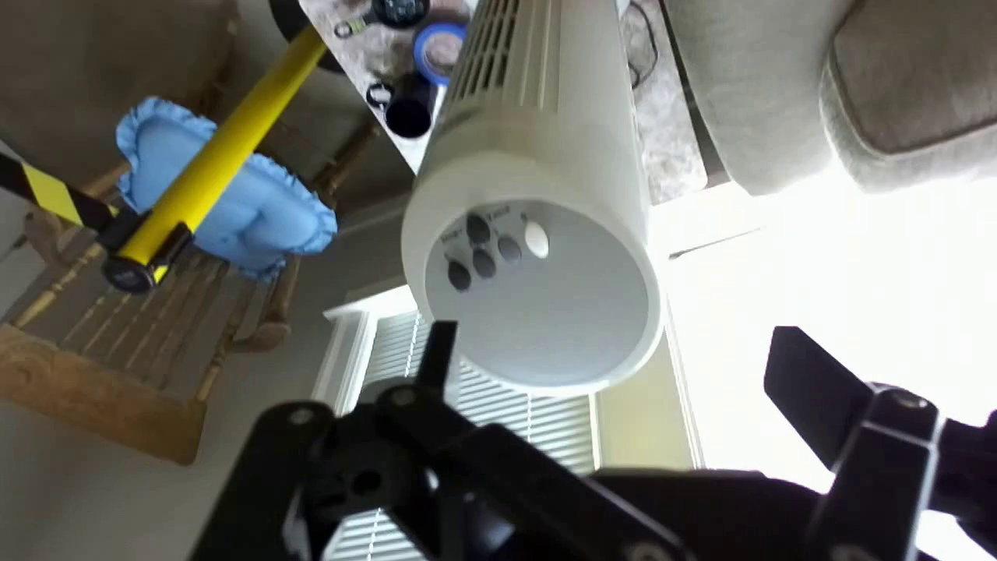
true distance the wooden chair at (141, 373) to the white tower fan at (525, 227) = 1.504 m.
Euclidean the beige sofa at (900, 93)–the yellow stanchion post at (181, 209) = 0.973 m.
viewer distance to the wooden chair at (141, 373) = 1.456 m.
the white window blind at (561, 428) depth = 1.051 m.
